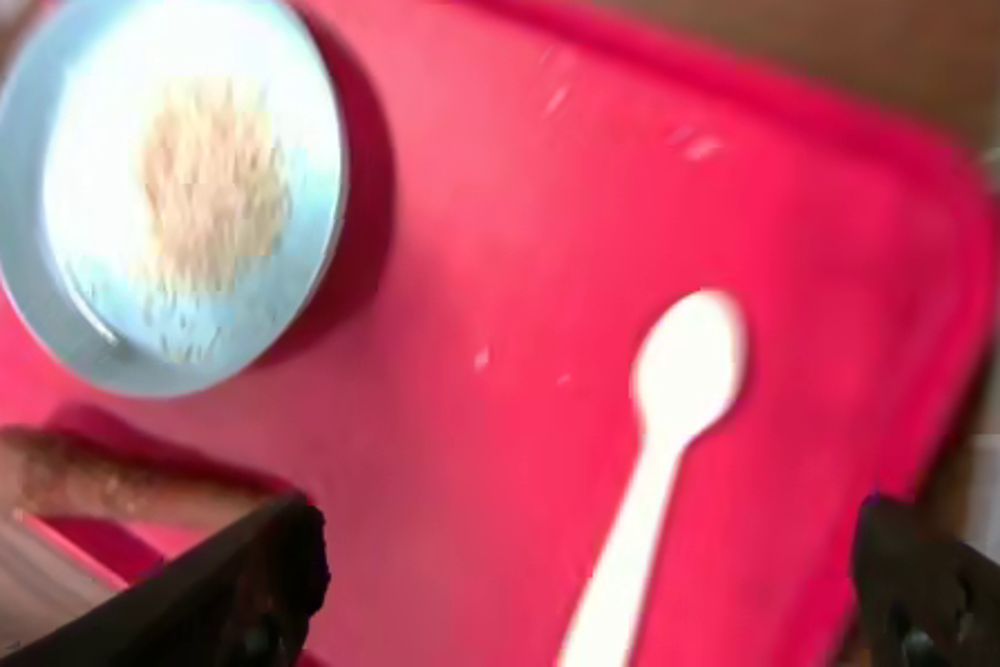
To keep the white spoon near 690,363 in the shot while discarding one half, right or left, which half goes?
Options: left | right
left
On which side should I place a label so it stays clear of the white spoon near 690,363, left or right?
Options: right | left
left
